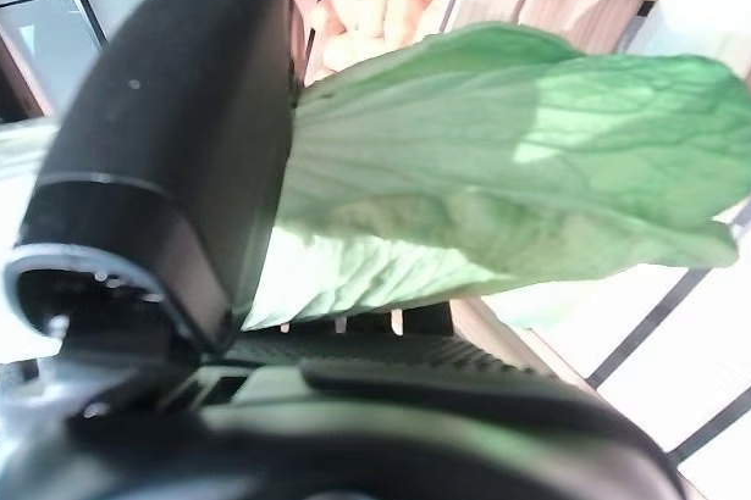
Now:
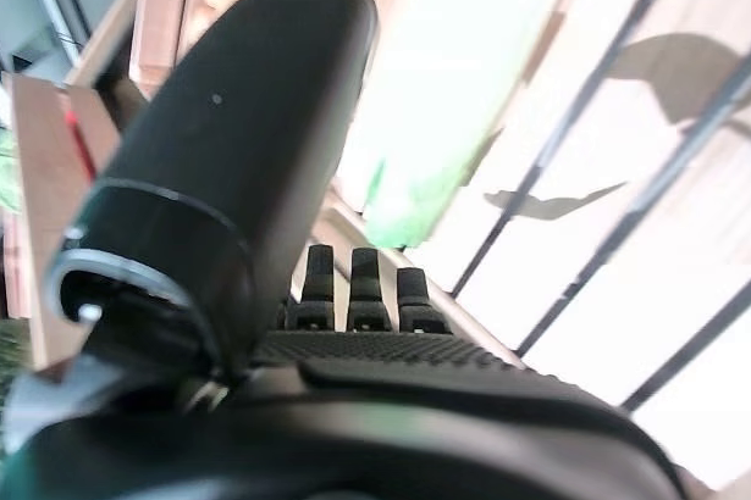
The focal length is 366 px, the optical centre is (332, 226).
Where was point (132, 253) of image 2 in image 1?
on the gripper
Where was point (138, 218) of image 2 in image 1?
on the gripper
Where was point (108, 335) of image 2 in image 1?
on the gripper
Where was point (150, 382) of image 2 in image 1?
on the gripper
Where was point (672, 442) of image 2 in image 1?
out of view
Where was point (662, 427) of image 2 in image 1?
out of view
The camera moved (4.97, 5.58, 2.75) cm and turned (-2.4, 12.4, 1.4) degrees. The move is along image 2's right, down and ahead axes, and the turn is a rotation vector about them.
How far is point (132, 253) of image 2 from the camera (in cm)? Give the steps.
In image 1: it moves with the camera, so can't triangulate
Estimated depth ~ 4.9 cm
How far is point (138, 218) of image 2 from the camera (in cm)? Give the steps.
In image 1: it moves with the camera, so can't triangulate
Estimated depth ~ 5.2 cm
